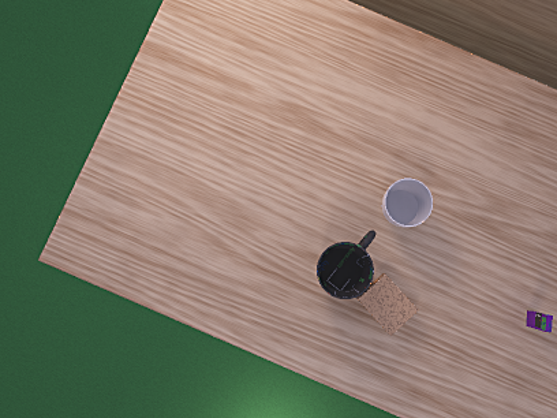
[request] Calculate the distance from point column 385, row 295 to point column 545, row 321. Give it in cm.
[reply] 21.6 cm
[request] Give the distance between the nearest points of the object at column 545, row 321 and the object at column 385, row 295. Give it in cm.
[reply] 16.5 cm
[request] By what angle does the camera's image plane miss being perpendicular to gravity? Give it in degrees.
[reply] 8°
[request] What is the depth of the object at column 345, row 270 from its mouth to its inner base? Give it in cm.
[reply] 7.6 cm
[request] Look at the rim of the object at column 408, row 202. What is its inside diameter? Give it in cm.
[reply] 6.3 cm
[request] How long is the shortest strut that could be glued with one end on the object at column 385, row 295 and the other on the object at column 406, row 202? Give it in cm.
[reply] 6.9 cm
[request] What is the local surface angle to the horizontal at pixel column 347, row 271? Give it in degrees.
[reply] 0°
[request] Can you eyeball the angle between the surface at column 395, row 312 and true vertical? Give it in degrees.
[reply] 90°
